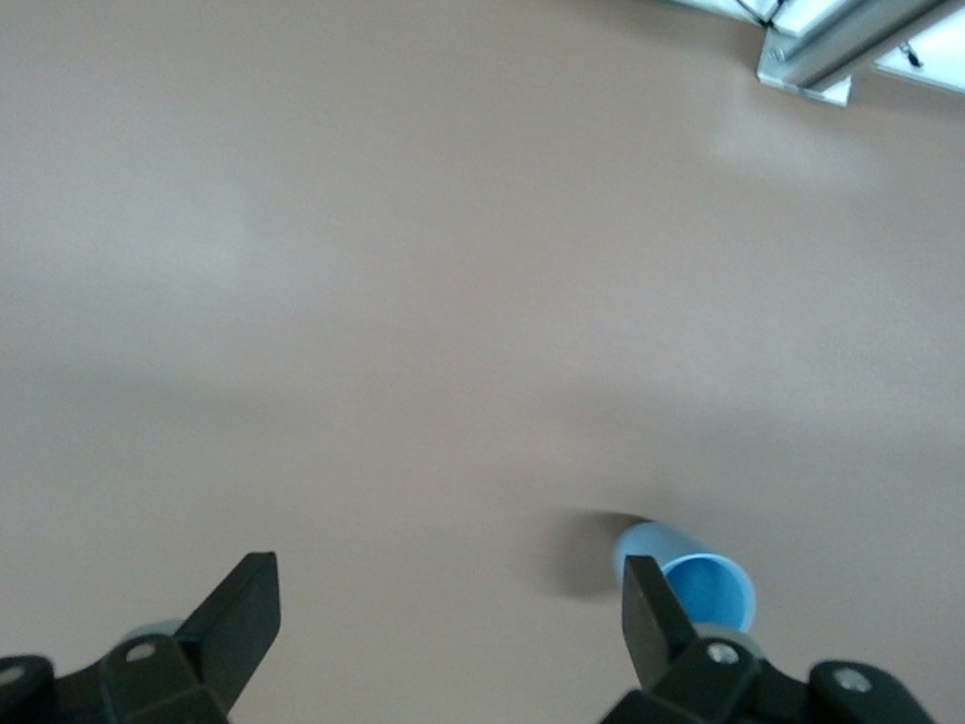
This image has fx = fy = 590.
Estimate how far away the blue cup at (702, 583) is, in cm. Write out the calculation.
Physical size ≈ 11.4 cm
Opposite edges: (617, 541), (754, 610)
Size in pixels = √((754 − 617)² + (610 − 541)²) = 153 px
Depth = focal length × physical size / size in pixels = 590 × 11.4 / 153 = 44.0 cm
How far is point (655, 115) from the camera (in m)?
0.47
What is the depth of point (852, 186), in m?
0.49
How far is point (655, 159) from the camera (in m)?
0.47
